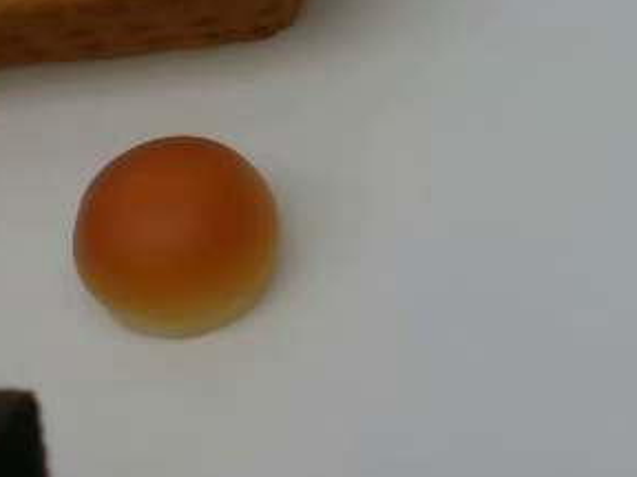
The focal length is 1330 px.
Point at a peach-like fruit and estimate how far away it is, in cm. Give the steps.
Position in the image: (178, 237)
Opposite edges: (74, 237), (279, 237)
Apparent size = 279 − 74 = 205 px
True size ≈ 6.6 cm
Depth = focal length × true size ÷ apparent size = 1330 × 6.6 ÷ 205 = 42.8 cm
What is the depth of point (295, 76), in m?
0.527
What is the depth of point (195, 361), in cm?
44.2
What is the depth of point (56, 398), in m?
0.436
